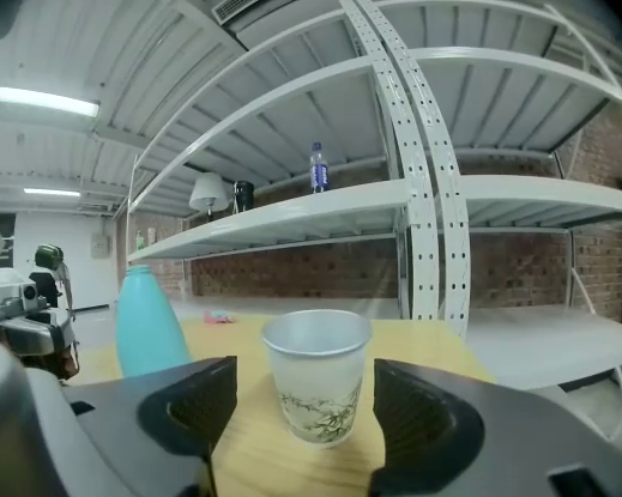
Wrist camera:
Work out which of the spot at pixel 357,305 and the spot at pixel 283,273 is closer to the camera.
the spot at pixel 357,305
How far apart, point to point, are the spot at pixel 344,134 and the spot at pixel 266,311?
90.8 cm
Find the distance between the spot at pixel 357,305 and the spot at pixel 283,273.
58.0 cm
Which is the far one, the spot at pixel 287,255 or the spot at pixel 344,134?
the spot at pixel 287,255
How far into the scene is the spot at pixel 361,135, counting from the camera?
77.1 cm
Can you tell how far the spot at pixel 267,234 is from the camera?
68.5 cm
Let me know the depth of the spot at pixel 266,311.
83.3 cm
